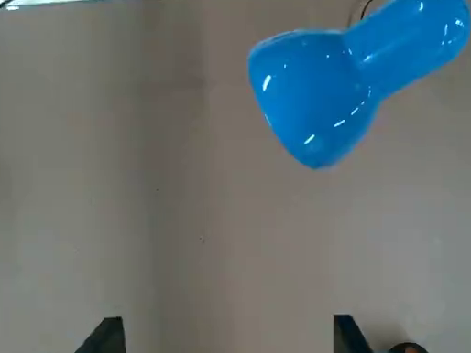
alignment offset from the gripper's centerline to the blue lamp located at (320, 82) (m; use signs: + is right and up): (0.05, 0.12)
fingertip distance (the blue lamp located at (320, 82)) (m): 0.15
